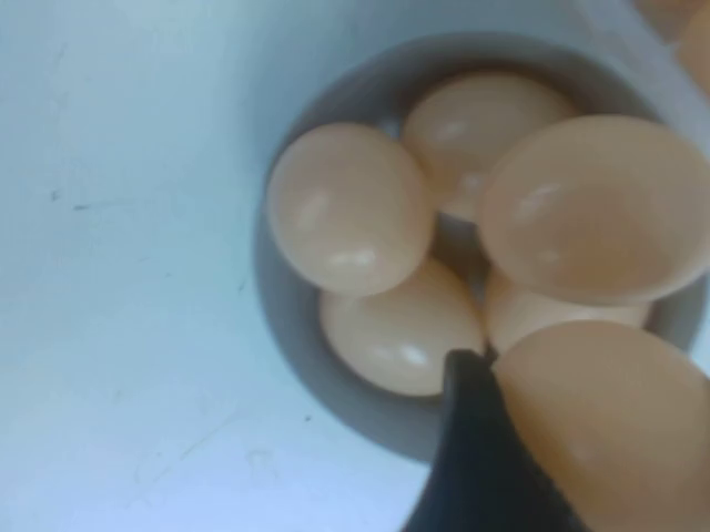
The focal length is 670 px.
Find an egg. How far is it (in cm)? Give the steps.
Pixel: (351, 211)
Endpoints: (321, 127), (377, 292)
Span in the image = sqrt((377 - 321)^2 + (292 - 127)^2) = 174 px
Actual span ≈ 4.5 cm
Depth = focal length * actual span / span in the image = 670 * 4.5 / 174 = 17.3 cm
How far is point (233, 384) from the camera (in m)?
0.256
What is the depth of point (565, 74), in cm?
16.9
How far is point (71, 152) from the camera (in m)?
0.255
